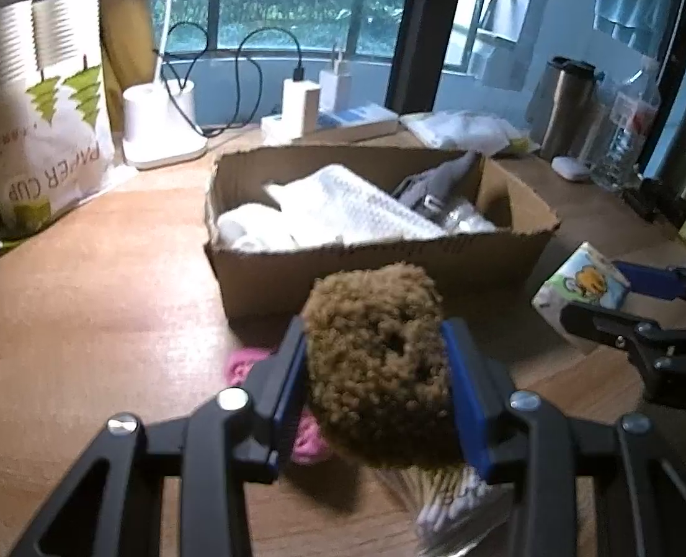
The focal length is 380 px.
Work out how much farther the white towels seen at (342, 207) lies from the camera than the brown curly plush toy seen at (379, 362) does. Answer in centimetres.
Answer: around 16.6 cm
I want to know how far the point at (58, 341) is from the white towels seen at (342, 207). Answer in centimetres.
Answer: around 23.2 cm
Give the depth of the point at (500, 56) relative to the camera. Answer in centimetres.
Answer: around 183.5 cm
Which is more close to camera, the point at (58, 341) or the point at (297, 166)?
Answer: the point at (58, 341)
